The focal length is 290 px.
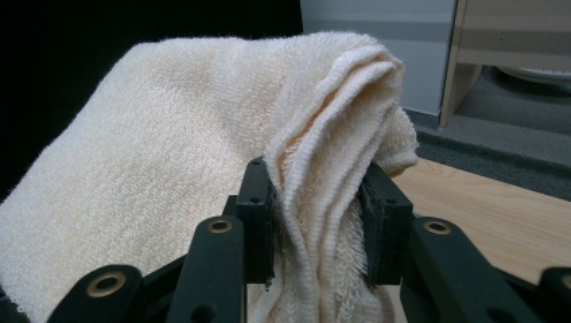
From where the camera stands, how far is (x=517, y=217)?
324mm

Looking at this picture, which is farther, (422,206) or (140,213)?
(422,206)

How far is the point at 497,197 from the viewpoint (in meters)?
0.349

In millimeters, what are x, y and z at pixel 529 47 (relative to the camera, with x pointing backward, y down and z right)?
(-1005, -392, 846)

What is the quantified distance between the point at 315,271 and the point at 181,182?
5.8 centimetres

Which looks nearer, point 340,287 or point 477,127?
point 340,287

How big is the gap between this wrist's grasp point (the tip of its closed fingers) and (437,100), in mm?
1392

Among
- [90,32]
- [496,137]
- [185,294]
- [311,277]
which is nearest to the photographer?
[185,294]

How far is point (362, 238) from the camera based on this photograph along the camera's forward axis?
3.18 inches

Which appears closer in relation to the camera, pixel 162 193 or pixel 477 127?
pixel 162 193

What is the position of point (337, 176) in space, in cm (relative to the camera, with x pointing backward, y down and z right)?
(-7.8, 0.4, 1.4)

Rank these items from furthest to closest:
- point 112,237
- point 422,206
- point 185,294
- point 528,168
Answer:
1. point 528,168
2. point 422,206
3. point 112,237
4. point 185,294

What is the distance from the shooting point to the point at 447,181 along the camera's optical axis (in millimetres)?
384

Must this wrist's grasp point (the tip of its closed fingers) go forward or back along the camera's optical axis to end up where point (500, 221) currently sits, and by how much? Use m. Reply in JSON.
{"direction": "forward", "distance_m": 0.212}

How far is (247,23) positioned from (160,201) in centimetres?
137.0

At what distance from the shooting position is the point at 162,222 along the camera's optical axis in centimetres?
10.2

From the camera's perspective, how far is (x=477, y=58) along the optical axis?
43.91 inches

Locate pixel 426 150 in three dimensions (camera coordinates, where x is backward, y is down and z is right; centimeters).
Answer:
(-133.9, -5.1, 64.8)

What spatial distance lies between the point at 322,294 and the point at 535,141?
1483 mm

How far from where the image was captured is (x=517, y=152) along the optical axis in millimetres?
1149

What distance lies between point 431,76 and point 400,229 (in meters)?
1.377

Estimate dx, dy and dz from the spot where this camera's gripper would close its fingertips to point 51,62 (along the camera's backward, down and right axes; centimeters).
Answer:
(-72.2, -29.0, -67.9)

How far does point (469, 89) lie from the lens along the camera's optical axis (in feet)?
5.001

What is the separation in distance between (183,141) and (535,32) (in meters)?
1.298

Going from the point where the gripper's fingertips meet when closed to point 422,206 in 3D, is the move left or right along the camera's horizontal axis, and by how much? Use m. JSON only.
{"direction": "right", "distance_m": 0.161}

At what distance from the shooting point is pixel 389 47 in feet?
4.217
